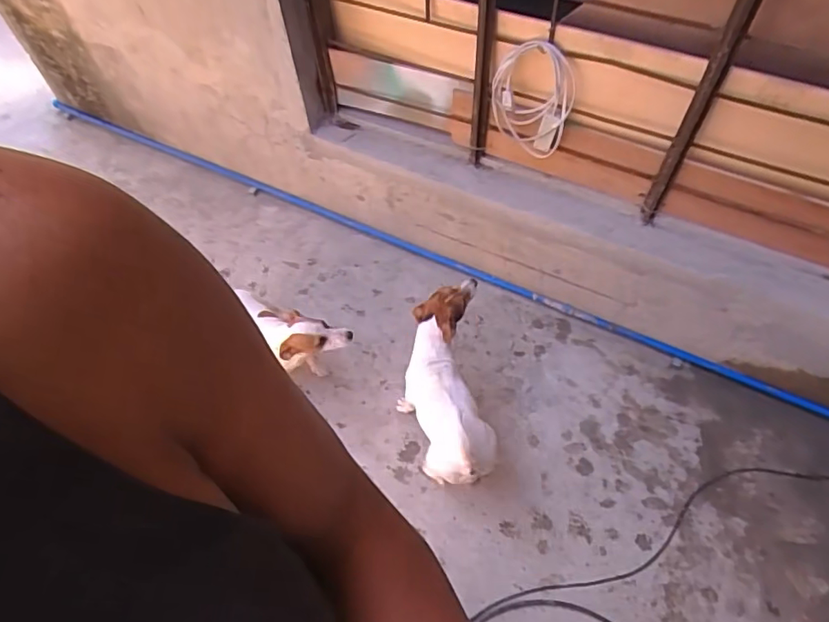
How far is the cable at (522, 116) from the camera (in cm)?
139.0
